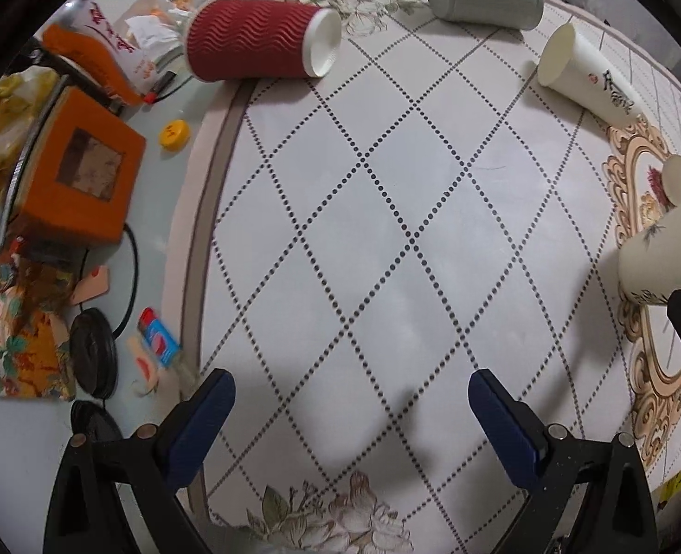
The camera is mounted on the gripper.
Need depth of the spot at pixel (x=370, y=329) from the camera.
~161 mm.
For this image, determine the depth of the spot at pixel (x=260, y=237).
~180 mm.
What's the depth to the spot at pixel (x=321, y=505)?
~148 mm.
Camera distance of the spot at pixel (x=361, y=509)?
~143 mm.
How far off is the spot at pixel (x=223, y=434) from whoever took this picture?
~166 mm.
How far back from the lens is the spot at pixel (x=337, y=256)?
~170 mm.
